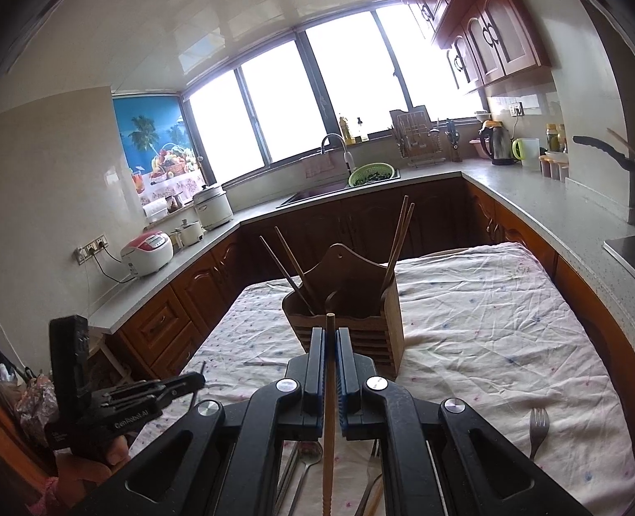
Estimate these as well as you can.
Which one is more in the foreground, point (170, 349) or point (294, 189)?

point (170, 349)

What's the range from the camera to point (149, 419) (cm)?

13.2

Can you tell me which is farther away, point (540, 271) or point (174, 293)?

point (174, 293)

